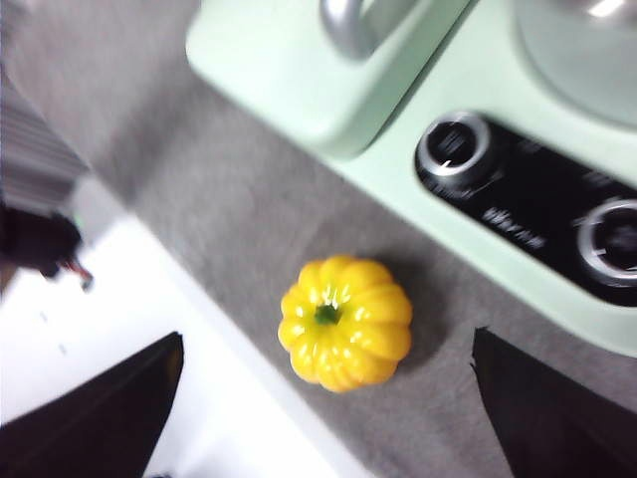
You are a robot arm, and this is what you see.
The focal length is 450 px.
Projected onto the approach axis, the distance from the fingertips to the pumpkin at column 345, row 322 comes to eleven centimetres.
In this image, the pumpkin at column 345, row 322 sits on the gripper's right.
